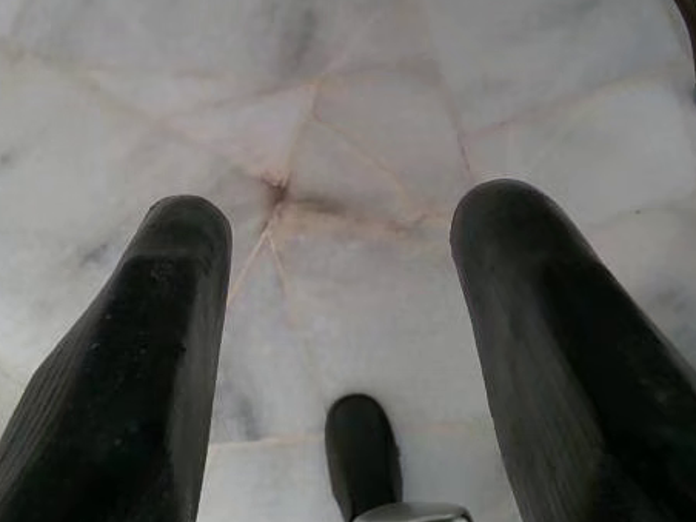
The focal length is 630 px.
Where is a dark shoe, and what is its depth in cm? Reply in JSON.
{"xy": [361, 442], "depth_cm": 60.8}
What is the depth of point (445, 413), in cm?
64.6
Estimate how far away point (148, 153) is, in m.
0.717
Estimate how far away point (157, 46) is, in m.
0.751
